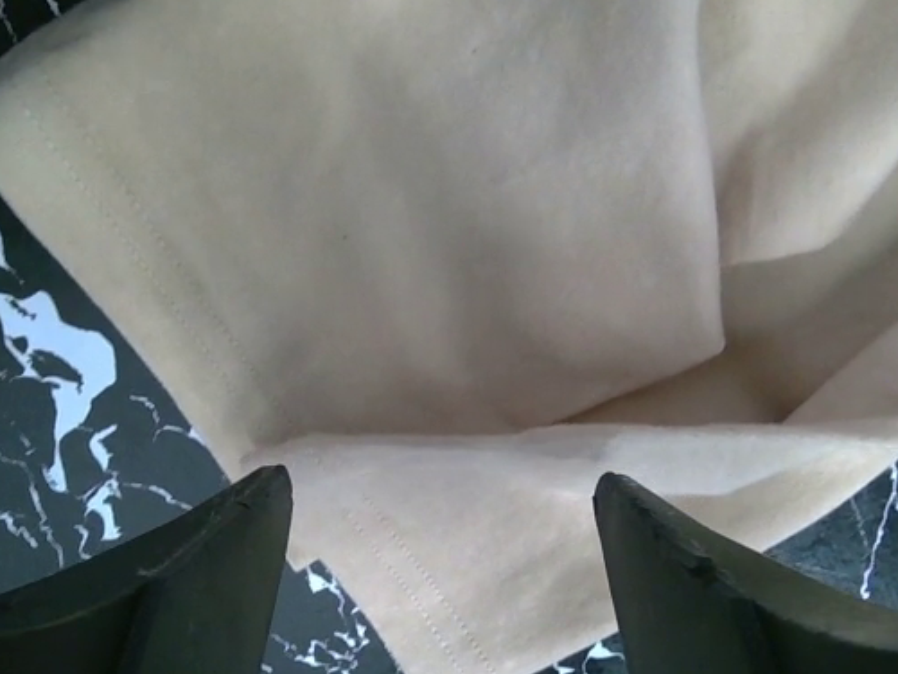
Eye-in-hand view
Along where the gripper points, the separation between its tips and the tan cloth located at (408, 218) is 2.4 in.
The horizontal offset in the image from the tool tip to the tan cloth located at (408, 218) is 0.4 in to the left.
